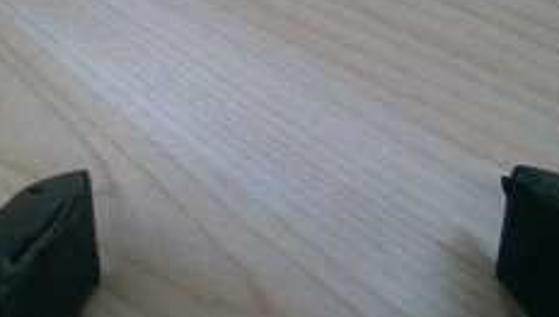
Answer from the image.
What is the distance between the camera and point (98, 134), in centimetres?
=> 12.6 centimetres, roughly.
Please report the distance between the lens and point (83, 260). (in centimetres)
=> It's 8.5 centimetres away.
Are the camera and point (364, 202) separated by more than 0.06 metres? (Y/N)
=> Y
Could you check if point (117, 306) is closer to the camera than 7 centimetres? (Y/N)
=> N
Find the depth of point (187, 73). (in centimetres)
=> About 13.5 centimetres from the camera.
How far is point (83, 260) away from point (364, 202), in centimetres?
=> That's roughly 6.4 centimetres.
